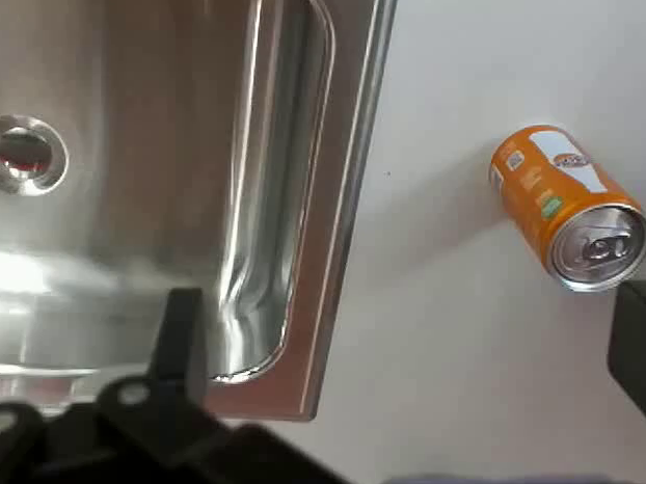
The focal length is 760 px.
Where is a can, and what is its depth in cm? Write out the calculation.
Pixel: (579, 218)
Edges: (530, 244), (604, 171)
Size in pixels = √((604 - 530)² + (244 - 171)²) = 104 px
True size ≈ 5.5 cm
Depth = focal length × true size / size in pixels = 760 × 5.5 / 104 = 40.2 cm
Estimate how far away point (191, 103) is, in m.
0.54
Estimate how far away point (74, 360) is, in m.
0.57
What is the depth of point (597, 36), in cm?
44.2
